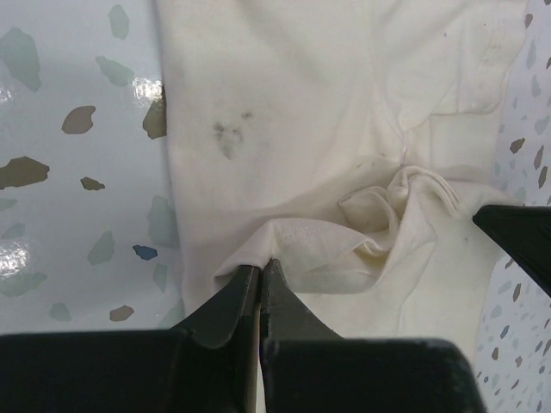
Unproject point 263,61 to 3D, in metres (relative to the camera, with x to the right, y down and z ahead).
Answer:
(-0.008, -0.067, 0.151)

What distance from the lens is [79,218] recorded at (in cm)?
13.8

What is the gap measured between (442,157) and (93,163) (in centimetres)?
20.3

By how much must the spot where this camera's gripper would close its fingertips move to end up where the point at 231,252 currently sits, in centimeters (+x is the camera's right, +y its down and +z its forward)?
(-1.7, -0.3, 2.0)

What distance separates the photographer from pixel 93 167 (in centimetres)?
13.6

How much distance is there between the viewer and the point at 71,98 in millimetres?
126

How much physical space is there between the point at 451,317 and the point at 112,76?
0.930 ft

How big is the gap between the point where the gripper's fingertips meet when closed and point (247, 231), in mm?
26

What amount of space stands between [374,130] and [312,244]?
0.08m

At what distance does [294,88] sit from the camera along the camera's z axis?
0.528 feet

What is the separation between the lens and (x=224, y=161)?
0.512 ft

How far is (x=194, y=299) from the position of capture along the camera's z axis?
169mm

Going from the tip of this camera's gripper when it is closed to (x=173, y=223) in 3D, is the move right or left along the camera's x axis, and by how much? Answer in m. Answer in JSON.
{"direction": "left", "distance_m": 0.042}

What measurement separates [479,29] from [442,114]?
0.06 metres

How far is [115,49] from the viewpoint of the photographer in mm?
129

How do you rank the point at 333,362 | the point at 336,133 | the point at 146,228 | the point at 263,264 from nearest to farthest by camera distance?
the point at 333,362, the point at 263,264, the point at 146,228, the point at 336,133

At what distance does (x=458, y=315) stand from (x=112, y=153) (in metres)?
0.28

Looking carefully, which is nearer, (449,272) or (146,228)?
(146,228)

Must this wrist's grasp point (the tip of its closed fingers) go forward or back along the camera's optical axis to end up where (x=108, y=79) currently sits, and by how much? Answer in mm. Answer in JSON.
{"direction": "back", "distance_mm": 18}

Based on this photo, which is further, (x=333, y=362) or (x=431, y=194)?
(x=431, y=194)

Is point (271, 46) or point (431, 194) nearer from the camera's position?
point (271, 46)

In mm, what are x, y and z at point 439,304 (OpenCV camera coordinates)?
(122, 73, 256)

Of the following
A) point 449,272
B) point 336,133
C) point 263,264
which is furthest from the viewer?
point 449,272

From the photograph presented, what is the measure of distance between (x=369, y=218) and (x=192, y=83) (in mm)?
117

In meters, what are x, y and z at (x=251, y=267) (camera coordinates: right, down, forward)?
(-0.011, 0.022, 0.128)

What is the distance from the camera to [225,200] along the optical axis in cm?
16.0

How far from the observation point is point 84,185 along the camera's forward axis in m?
0.14
